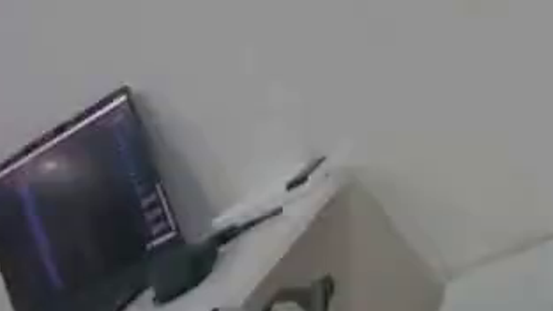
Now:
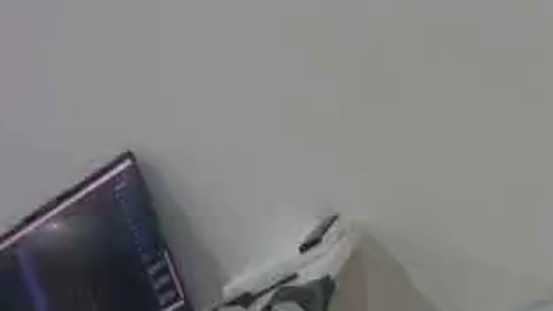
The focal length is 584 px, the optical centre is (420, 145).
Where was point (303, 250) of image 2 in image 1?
[289, 187]
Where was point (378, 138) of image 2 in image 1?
[366, 85]
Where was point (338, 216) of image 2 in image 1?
[324, 159]
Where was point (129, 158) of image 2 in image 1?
[125, 93]
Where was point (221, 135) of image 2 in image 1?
[215, 75]
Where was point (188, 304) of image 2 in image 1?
[178, 234]
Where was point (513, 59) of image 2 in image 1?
[498, 12]
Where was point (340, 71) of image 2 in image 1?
[331, 17]
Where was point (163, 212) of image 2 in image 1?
[157, 148]
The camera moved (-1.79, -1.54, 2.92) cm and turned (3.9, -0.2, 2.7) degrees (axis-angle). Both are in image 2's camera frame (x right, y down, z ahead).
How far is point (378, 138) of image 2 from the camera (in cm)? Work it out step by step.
Same point in image 1: (366, 85)
Lens distortion: small
Without the rotation = (366, 85) rotated by (-3.9, 0.2, -2.7) degrees = (366, 127)
Shift in x = 366 − 378 = -12 px
Pixels from centre = 366 − 420 = -54 px
Depth = (focal length × move right − pixels from centre × move ahead) / shift = (584 × (-1.79) − (-54) × 2.92) / (-12) = (-1045.36 − (-157.68)) / (-12) = -887.68 / (-12) = 74.0 cm
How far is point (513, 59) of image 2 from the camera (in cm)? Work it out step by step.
Same point in image 1: (498, 12)
Lens distortion: small
Without the rotation = (498, 12) rotated by (-3.9, 0.2, -2.7) degrees = (494, 50)
Shift in x = 494 − 513 = -19 px
Pixels from centre = 494 − 420 = 74 px
Depth = (focal length × move right − pixels from centre × move ahead) / shift = (584 × (-1.79) − 74 × 2.92) / (-19) = (-1045.36 − 216.08) / (-19) = -1261.44 / (-19) = 66.4 cm
